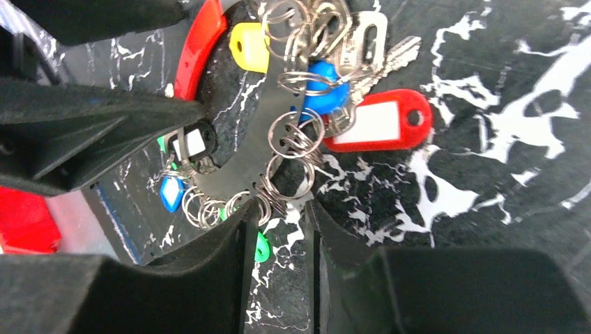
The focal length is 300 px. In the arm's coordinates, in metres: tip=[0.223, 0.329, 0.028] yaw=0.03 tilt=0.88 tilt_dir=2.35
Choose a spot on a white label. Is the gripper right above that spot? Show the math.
White label: pixel (376, 126)
Where the gripper would land: (295, 198)
Offset right in the image ≈ 0.044 m
Offset up in the image ≈ 0.042 m
Image right, in the arm's axes = (cos(yaw), sin(yaw)) = (cos(0.03), sin(0.03)) = (1.000, 0.030)
Image up, in the arm's axes = (-sin(yaw), cos(yaw)) = (-0.030, 1.000)
Move = offset right × image right + offset up × image up = 0.044 × (1.000, 0.030) + 0.042 × (-0.030, 1.000) = (0.043, 0.043) m
Target = tip + move = (0.223, 0.329) + (0.043, 0.043) = (0.266, 0.372) m
Length of the move = √(0.043² + 0.043²) = 0.061 m
Lined up (within 0.02 m)? 0.061 ≥ 0.02, so no
